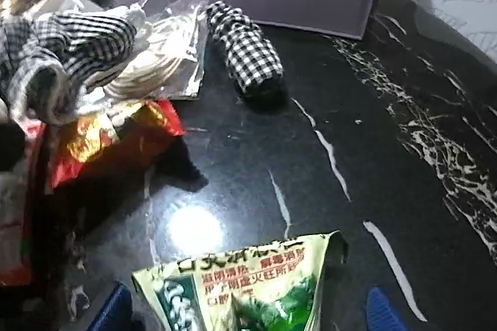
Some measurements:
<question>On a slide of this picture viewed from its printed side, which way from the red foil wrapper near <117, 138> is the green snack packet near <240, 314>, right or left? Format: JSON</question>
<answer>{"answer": "right"}</answer>
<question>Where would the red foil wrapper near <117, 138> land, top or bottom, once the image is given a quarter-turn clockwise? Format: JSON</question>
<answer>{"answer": "top"}</answer>
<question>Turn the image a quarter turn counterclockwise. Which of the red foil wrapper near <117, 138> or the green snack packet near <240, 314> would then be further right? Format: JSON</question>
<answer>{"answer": "the green snack packet"}</answer>
